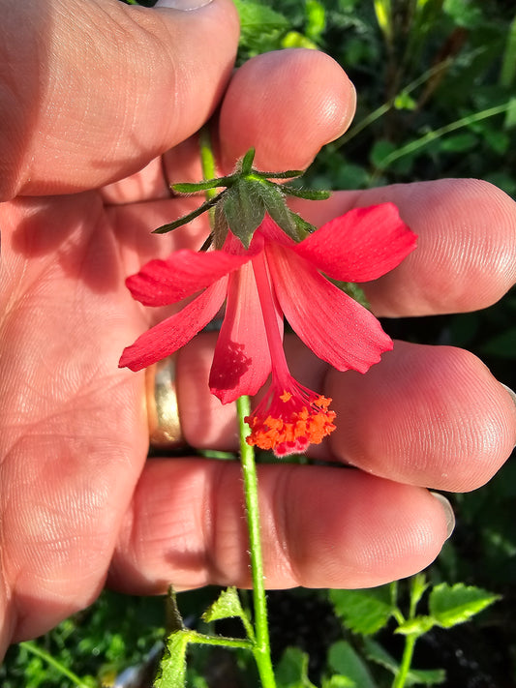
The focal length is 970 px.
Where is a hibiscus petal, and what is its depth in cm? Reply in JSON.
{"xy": [241, 342], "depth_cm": 12.4}
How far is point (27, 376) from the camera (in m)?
0.14
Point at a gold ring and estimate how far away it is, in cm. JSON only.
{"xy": [164, 405], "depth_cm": 15.2}
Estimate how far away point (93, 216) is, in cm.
14.6
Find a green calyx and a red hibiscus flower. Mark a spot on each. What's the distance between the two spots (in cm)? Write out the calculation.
Green calyx: pixel (248, 202), depth ≈ 11.7 cm
Red hibiscus flower: pixel (264, 311), depth ≈ 12.1 cm
Difference in the image plane ≈ 1.3 cm
Depth difference = 12.1 - 11.7 = 0.4 cm
Distance = √(difference in the image plane² + depth difference²) = √(1.3² + 0.4²) = 1.4 cm
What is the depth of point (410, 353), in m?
0.14
